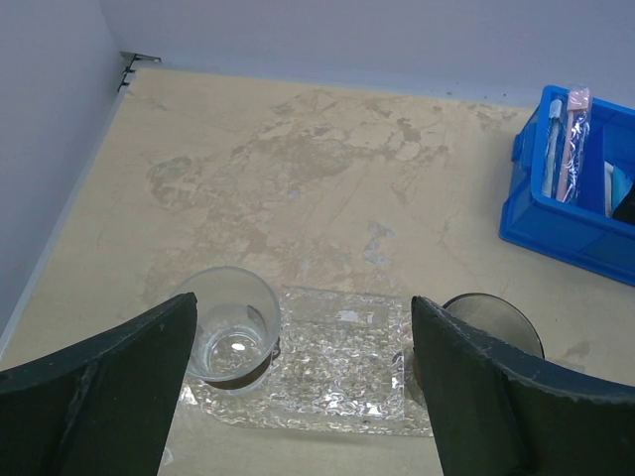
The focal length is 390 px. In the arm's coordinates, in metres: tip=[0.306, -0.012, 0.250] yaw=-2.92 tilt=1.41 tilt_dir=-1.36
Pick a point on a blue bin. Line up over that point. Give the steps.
Blue bin: at (576, 235)
Where the gripper would land: (294, 407)
Gap right in the image ≈ 0.293 m
Gap up in the image ≈ 0.165 m
Image right, in the arm's axes = (cos(yaw), sin(yaw)) = (cos(-2.92), sin(-2.92)) = (-0.976, -0.220)
Image up, in the arm's axes = (-sin(yaw), cos(yaw)) = (0.220, -0.976)
Move = gap right × image right + gap up × image up = 0.293 × (-0.976, -0.220) + 0.165 × (0.220, -0.976) = (-0.250, -0.226) m
New position = tip + move = (0.306, -0.012) + (-0.250, -0.226) = (0.056, -0.238) m
Length of the move = √((-0.250)² + (-0.226)²) = 0.337 m
Already lined up (within 0.02 m)? 0.337 ≥ 0.02, so no
